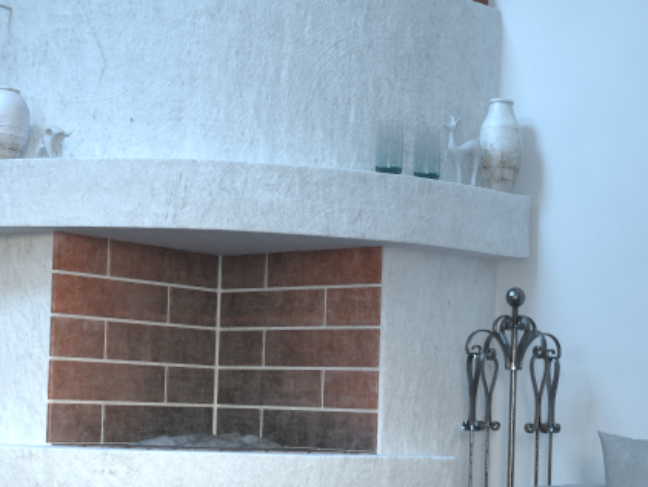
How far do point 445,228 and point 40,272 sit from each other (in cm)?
137

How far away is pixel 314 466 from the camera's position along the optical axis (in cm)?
441

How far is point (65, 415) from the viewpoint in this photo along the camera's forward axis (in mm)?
4586

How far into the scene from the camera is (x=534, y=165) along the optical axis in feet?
16.4

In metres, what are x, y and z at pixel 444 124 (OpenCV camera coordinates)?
(0.42, -0.41, 4.82)

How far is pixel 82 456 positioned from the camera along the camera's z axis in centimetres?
438

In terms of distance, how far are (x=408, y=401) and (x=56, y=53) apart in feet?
5.55

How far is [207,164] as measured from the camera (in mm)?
4457

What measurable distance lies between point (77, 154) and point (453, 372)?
1.50 meters

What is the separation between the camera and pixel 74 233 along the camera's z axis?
4659 mm

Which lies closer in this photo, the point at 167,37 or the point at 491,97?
the point at 167,37

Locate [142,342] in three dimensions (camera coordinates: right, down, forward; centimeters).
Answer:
(-64, 35, 487)

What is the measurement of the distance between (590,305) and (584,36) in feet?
3.17

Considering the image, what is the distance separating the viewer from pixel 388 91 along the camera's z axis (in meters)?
4.80

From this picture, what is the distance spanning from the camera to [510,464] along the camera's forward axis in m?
4.53

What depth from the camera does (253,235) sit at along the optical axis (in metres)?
4.53

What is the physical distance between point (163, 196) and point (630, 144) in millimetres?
1617

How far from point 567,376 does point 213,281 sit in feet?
4.48

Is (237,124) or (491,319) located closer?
(237,124)

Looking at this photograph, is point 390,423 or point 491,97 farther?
point 491,97

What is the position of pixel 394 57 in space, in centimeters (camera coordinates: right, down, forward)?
(25, -64, 483)
